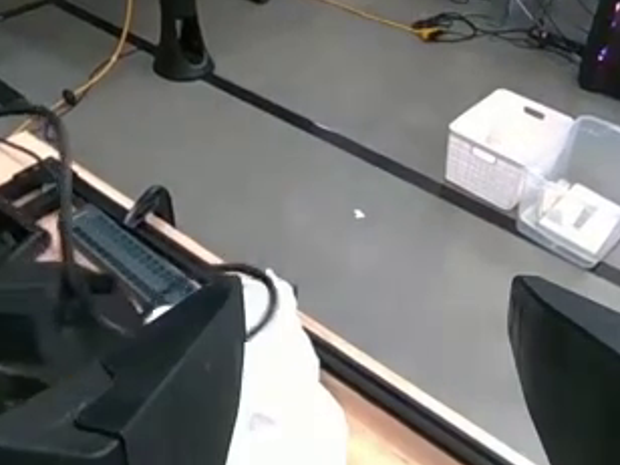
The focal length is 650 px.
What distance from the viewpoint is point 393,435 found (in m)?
0.65

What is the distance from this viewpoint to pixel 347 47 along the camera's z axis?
318.2cm

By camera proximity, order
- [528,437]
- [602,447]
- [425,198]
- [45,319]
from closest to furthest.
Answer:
[602,447] → [45,319] → [528,437] → [425,198]

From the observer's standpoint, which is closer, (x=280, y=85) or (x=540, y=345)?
(x=540, y=345)

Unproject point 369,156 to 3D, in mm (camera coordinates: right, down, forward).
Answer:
(232, -299, 2534)

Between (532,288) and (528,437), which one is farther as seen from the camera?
(528,437)

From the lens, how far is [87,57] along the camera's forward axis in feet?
9.79

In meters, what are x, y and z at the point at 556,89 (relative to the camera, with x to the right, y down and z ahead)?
(1.146, -0.665, 2.982)

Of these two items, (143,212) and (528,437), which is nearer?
(143,212)

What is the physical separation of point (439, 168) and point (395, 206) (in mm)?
309

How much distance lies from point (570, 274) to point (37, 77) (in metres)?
2.31

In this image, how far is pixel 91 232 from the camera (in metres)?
0.81

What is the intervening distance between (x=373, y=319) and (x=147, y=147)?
1.14 m

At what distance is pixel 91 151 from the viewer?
247.3 cm

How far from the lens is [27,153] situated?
92.2cm

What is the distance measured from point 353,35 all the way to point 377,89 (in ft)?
1.80

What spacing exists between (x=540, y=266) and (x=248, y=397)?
1.72 metres

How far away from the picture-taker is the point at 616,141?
227.3 cm

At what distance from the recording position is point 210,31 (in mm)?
3244

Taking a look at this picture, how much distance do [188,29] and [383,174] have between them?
113.4cm

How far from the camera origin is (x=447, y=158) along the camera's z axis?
2371 mm

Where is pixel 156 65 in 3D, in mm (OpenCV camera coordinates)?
(-698, -761, 2952)

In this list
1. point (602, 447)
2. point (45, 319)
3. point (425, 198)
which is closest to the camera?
point (602, 447)
